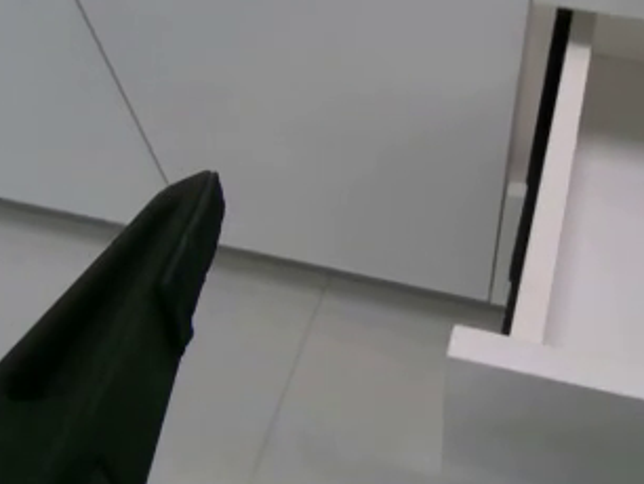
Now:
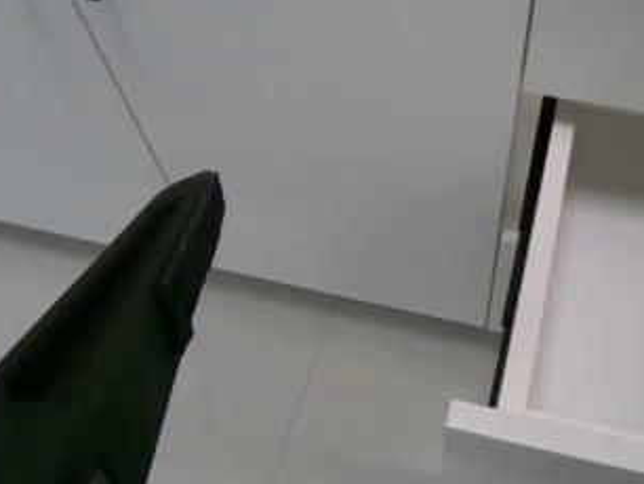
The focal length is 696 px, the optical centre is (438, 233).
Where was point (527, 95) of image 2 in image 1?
[539, 6]
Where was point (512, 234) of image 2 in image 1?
[519, 188]
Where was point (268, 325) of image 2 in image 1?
[256, 304]
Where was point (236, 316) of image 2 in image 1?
[222, 295]
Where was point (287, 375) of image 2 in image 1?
[275, 357]
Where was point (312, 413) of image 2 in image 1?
[302, 397]
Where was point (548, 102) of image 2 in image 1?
[562, 15]
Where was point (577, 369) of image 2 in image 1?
[597, 324]
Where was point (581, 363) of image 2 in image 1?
[601, 317]
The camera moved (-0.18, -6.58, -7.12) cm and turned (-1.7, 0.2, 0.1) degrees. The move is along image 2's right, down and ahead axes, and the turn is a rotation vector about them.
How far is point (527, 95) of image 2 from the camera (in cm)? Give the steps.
In image 1: (539, 6)
Lens distortion: small
Corrected for the turn = (539, 6) rotated by (1.7, -0.2, -0.1) degrees = (537, -17)
Parallax in y = -17 - 95 = -112 px
Pixels from centre = -17 - 233 = -250 px
Depth = (focal length * move down - pixels from centre * move ahead) / parallax = (696 * (-6.58) - (-250) * (-7.12)) / (-112) = (-4579.68 - 1780) / (-112) = -6359.68 / (-112) = 56.8 cm
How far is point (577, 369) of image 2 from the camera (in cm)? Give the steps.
In image 1: (597, 324)
Lens distortion: small
Corrected for the turn = (597, 324) rotated by (1.7, -0.2, -0.1) degrees = (594, 303)
Parallax in y = 303 - 369 = -66 px
Pixels from centre = 303 - 233 = 70 px
Depth = (focal length * move down - pixels from centre * move ahead) / parallax = (696 * (-6.58) - 70 * (-7.12)) / (-66) = (-4579.68 - (-498.4)) / (-66) = -4081.28 / (-66) = 61.8 cm
